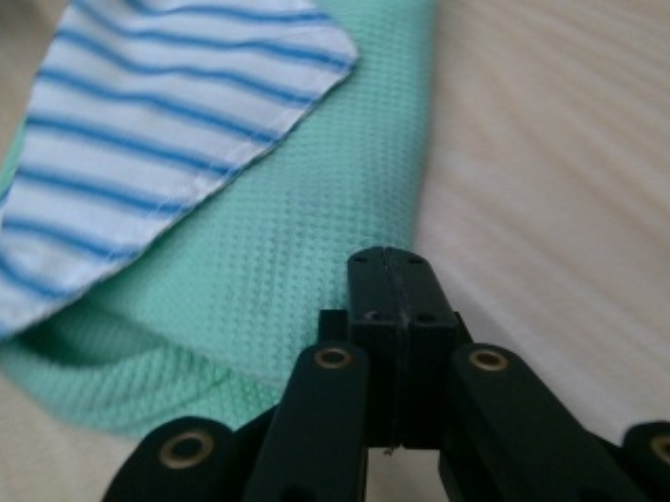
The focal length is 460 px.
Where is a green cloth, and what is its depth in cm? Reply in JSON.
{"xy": [176, 344], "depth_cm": 9.6}
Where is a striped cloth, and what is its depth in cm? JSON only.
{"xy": [181, 82], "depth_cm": 15.0}
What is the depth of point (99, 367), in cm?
9.7
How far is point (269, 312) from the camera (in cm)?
9.5
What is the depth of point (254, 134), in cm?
12.6
